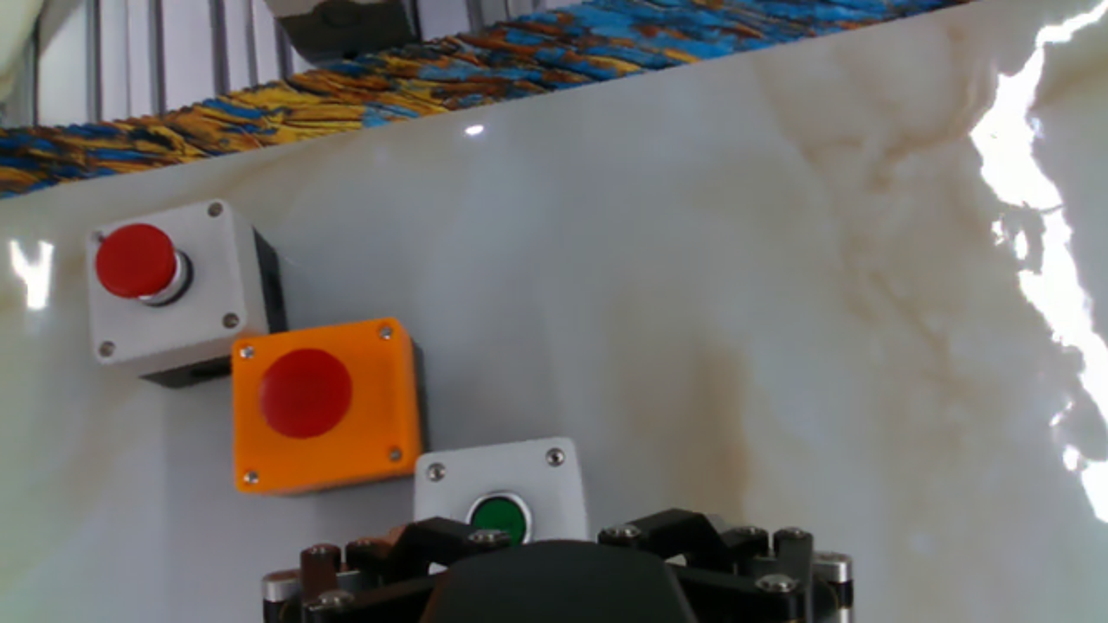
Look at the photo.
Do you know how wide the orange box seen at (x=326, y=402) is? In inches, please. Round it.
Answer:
Roughly 3 in
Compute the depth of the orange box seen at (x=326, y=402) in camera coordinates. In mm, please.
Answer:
Roughly 344 mm
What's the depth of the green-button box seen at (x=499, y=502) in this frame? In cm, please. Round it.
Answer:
Roughly 33 cm
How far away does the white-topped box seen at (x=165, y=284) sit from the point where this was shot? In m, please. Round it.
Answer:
Roughly 0.36 m
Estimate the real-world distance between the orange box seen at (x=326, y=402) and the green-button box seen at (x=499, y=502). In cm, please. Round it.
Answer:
Roughly 9 cm
